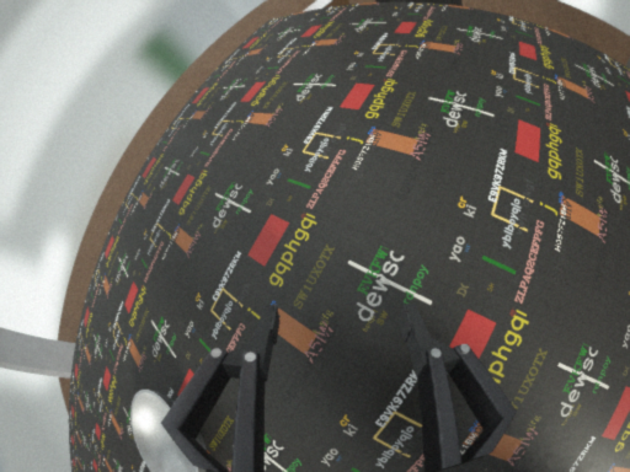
[request] In the actual world, the surface at (x=257, y=74) is how far from the bowl at (x=155, y=435)? Measure in cm.
[reply] I get 44.9cm.
[request] Give me the depth of the bowl at (x=155, y=435). Measure in cm.
[reply] Roughly 14.8cm from the viewpoint.
[request] How big is the depth gap between the surface at (x=177, y=214) and the surface at (x=214, y=451)? Measure in cm.
[reply] Approximately 10.7cm.
[request] How far away does the surface at (x=257, y=74) sit from the point where this was shot? Measure in cm.
[reply] About 28.7cm from the camera.
